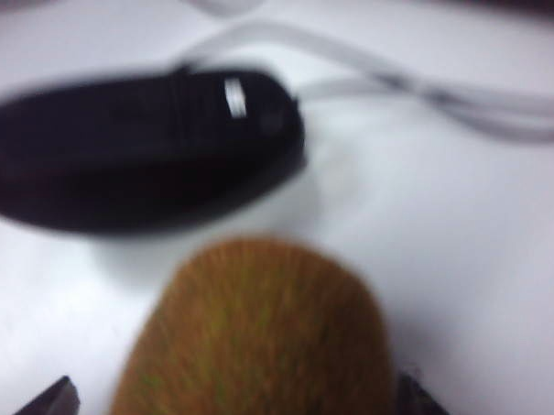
1. A tool is carried from the bulkier black mouse near (173, 148) straight over to the fuzzy brown kiwi near (261, 345). Does it head right or left in the picture?
right
2. Using top-left origin pixel coordinates, which of the bulkier black mouse near (173, 148) or the fuzzy brown kiwi near (261, 345) has the maximum vertical coordinate?
the fuzzy brown kiwi
3. To bring the fuzzy brown kiwi near (261, 345) horizontally closer to the bulkier black mouse near (173, 148), is moving it leftward in the image the wrong way?
no
